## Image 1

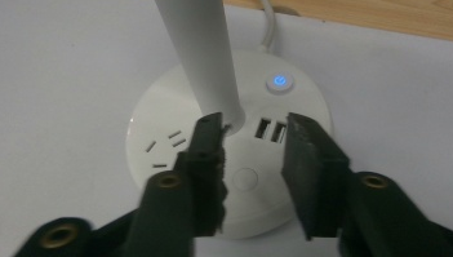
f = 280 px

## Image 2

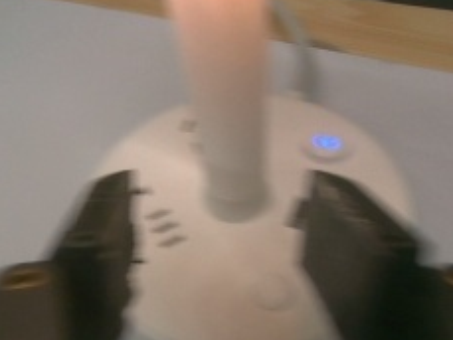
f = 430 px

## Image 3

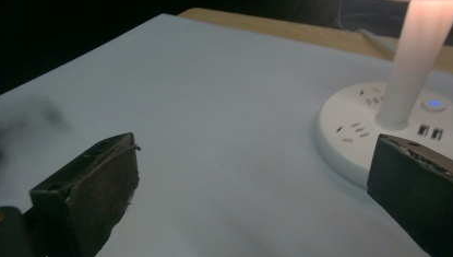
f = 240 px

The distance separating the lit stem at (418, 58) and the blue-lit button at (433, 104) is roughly 3 inches.
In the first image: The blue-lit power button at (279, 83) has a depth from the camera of 6 inches.
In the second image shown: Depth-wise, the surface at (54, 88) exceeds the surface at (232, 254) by 5 inches.
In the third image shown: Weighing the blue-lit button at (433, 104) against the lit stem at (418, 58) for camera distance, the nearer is the lit stem.
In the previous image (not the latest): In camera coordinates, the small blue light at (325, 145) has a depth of 6 inches.
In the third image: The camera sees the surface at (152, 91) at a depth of 14 inches.
